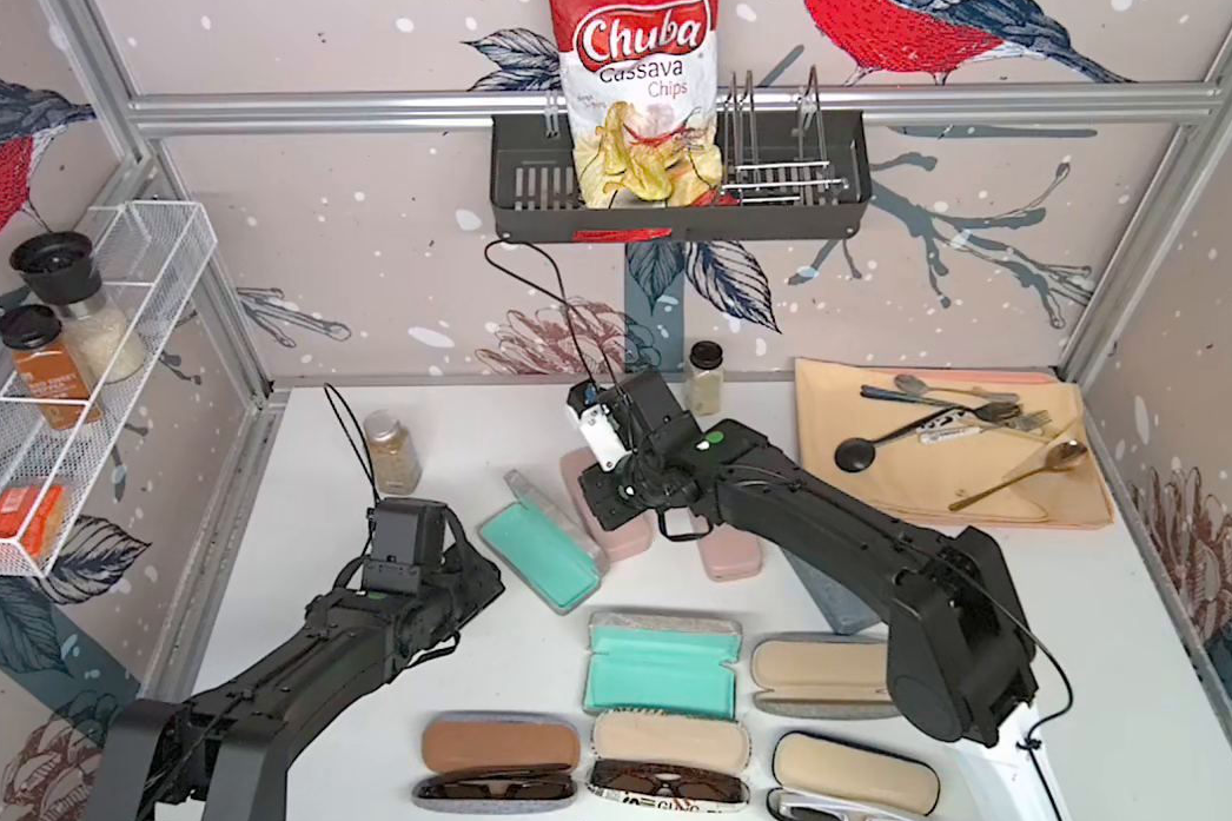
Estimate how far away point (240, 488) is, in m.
1.142
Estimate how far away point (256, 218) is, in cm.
108.9
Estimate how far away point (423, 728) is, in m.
0.874
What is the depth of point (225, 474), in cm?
119.1
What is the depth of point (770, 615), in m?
0.982
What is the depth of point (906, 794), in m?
0.840
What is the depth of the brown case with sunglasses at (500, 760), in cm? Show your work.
Opposite edges: (417, 760), (583, 760)
Actual size: about 16.9 cm
Apparent size = 583 - 417 = 166 px
Focal length: about 860 px
Depth = focal length * actual size / apparent size = 860 * 16.9 / 166 = 87.6 cm
